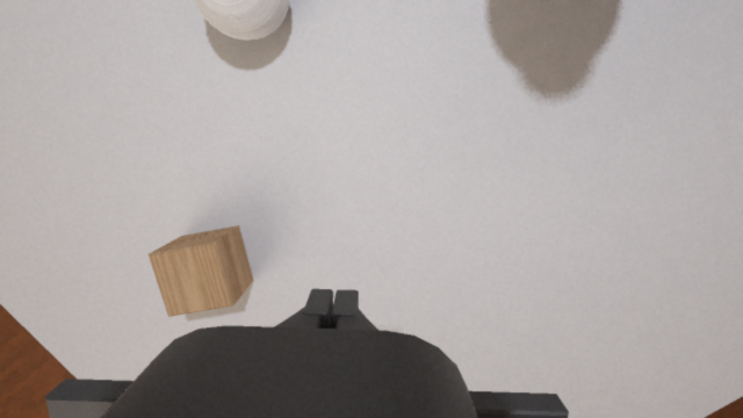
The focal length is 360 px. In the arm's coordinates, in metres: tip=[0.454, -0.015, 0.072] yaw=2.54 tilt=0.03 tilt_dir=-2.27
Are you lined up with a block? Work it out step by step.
Block: at (202, 271)
Going straight down, the gripper lands at: (349, 238)
Offset right in the image ≈ -0.071 m
Offset up in the image ≈ -0.008 m
Image right, in the arm's axes = (cos(yaw), sin(yaw)) = (cos(2.54), sin(2.54)) = (-0.824, 0.566)
Image up, in the arm's axes = (-sin(yaw), cos(yaw)) = (-0.566, -0.824)
Move = offset right × image right + offset up × image up = -0.071 × (-0.824, 0.566) + (-0.008) × (-0.566, -0.824) = (0.063, -0.034) m
Goal = tip + move = (0.454, -0.015) + (0.063, -0.034) = (0.517, -0.049) m
Distance to move = √(0.063² + (-0.034)²) = 0.072 m
Lined up (within 0.02 m)? 0.072 ≥ 0.02, so no
